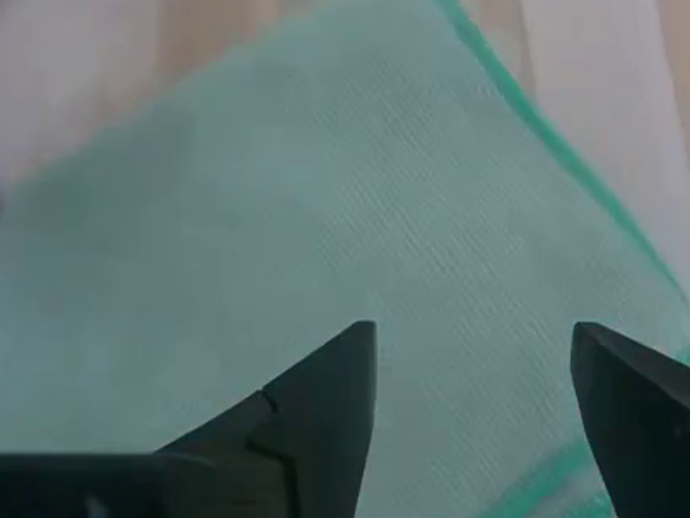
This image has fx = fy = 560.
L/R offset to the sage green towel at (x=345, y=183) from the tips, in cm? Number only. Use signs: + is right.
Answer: -3.6
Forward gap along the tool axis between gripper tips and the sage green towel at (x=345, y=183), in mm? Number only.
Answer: 86
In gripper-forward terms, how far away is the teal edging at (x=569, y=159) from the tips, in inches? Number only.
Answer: 3.2
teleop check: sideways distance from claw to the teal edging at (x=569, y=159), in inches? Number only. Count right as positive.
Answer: 1.4
